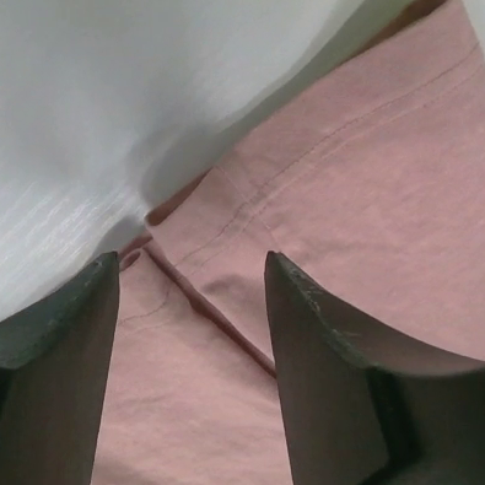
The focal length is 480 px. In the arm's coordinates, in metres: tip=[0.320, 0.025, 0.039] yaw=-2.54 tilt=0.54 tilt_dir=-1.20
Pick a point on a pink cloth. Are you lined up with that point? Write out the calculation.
Pink cloth: pixel (391, 179)
Spot straight below the gripper: (182, 241)
Offset right in the picture ~ 0.078 m
Offset up in the picture ~ 0.016 m
Picture right, in the arm's axes = (cos(yaw), sin(yaw)) = (cos(-2.54), sin(-2.54)) = (-0.824, -0.566)
Picture up, in the arm's axes = (-sin(yaw), cos(yaw)) = (0.566, -0.824)
Move = offset right * picture right + offset up * picture up = 0.078 * (-0.824, -0.566) + 0.016 * (0.566, -0.824) = (-0.055, -0.057) m
New position = tip + move = (0.320, 0.025) + (-0.055, -0.057) = (0.265, -0.032) m
Length of the move = sqrt((-0.055)**2 + (-0.057)**2) = 0.079 m
Lined up (within 0.02 m)? 0.079 >= 0.02, so no
